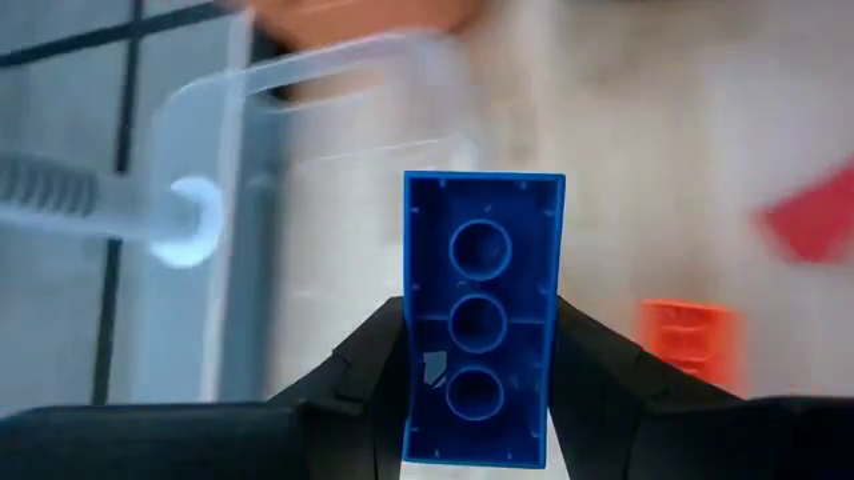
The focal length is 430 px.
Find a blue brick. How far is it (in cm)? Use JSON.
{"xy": [485, 218], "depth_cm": 9.0}
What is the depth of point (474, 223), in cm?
8.4
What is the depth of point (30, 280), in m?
1.682
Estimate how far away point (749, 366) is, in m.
0.175
